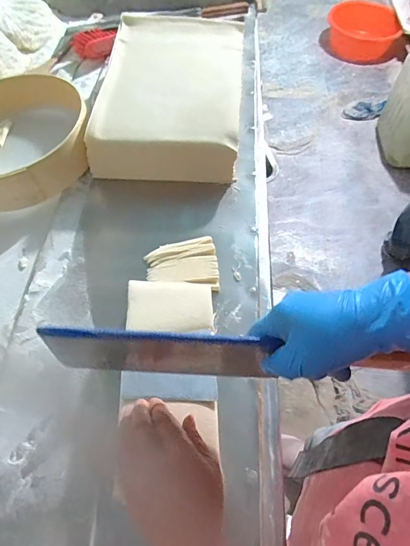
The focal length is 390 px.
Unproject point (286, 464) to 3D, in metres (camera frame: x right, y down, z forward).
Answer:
(0.238, 0.557, 1.141)

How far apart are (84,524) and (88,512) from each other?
13mm

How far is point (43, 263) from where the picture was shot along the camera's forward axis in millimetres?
629

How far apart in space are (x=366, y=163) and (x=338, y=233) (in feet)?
1.834

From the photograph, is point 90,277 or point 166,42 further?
point 166,42

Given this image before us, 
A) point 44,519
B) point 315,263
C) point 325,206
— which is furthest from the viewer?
point 325,206

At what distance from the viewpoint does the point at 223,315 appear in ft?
1.897

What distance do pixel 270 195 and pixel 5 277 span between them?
1461 millimetres

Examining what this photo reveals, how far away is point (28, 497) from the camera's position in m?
0.460

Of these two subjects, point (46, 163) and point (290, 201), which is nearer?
point (46, 163)

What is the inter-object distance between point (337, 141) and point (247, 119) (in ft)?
5.281

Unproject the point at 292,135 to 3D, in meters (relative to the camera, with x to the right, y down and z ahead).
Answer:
(0.479, -0.755, 2.172)

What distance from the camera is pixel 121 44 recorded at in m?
0.792

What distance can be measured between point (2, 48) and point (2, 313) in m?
0.713

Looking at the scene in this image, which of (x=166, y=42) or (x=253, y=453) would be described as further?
(x=166, y=42)

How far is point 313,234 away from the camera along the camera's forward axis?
1787mm

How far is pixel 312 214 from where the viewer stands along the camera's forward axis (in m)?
1.861

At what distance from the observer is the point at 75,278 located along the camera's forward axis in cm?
61.6

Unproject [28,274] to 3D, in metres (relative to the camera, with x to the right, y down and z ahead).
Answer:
(-0.286, 0.002, 0.639)

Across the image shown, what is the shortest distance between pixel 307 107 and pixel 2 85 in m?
1.969

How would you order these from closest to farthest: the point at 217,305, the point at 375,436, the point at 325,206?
the point at 375,436 < the point at 217,305 < the point at 325,206

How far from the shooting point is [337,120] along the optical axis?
2.284 m

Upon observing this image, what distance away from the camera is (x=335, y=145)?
2.182m
